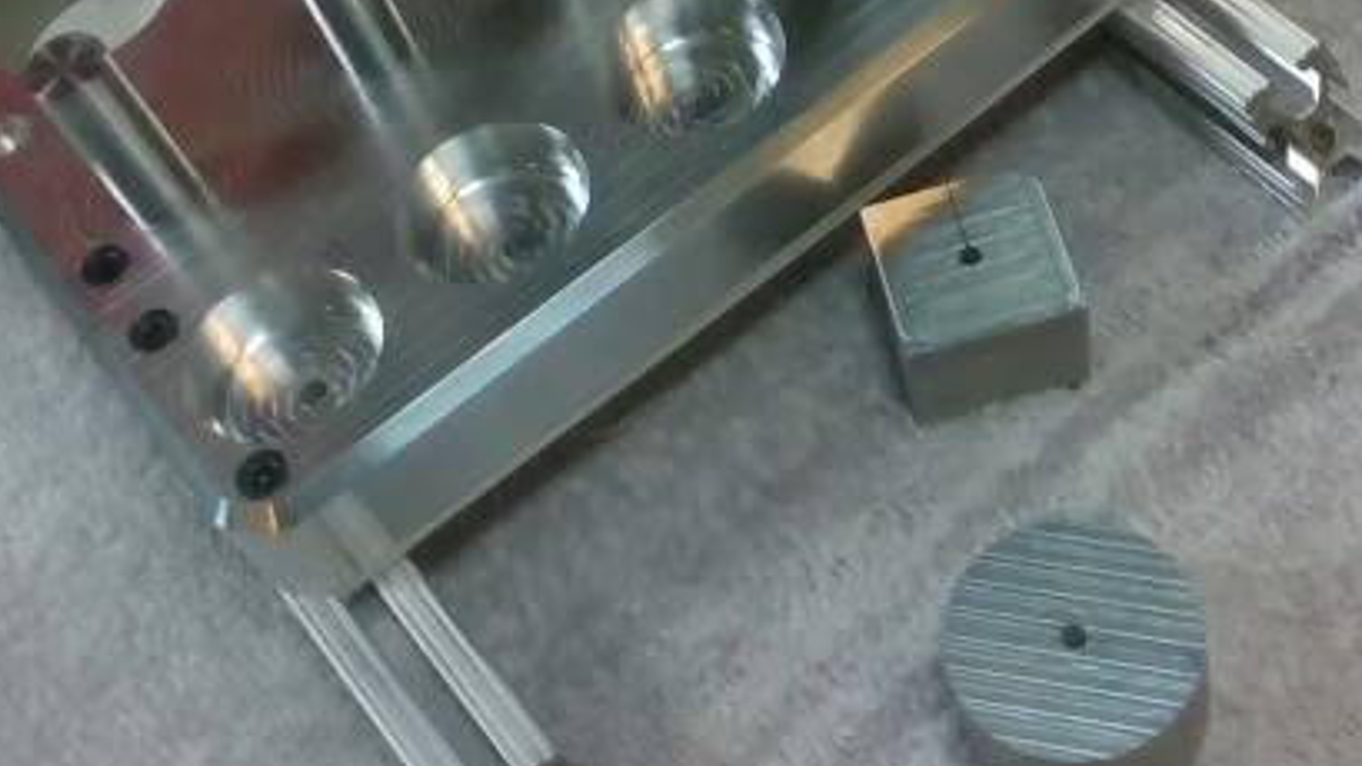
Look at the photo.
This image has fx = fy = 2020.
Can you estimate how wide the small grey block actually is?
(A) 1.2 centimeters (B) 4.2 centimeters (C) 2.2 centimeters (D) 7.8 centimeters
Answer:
(B) 4.2 centimeters
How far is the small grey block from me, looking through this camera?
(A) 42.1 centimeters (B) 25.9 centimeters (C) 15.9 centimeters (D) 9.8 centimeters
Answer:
(A) 42.1 centimeters
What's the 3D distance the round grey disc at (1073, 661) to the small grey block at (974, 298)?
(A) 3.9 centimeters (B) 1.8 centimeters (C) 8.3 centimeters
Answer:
(C) 8.3 centimeters
